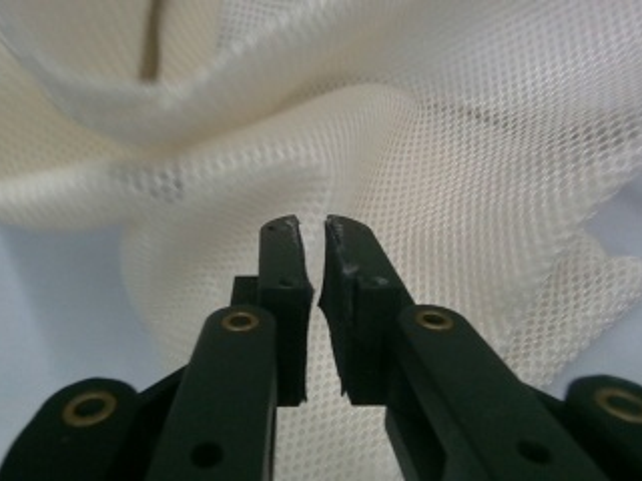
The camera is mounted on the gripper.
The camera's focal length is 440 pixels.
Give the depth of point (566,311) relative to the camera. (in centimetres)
That's 18.1 centimetres.
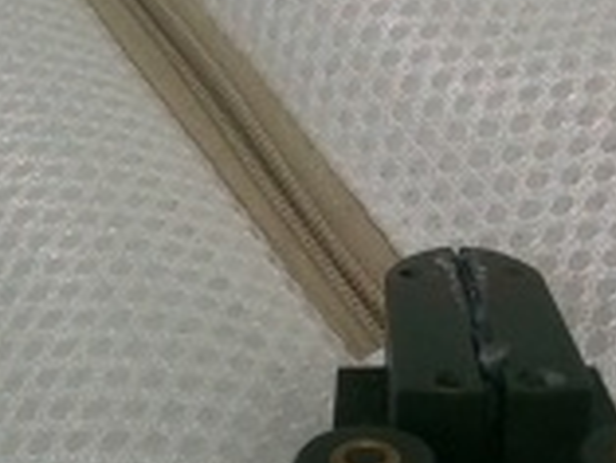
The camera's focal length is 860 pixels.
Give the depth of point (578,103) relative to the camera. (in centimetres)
That's 10.7 centimetres.
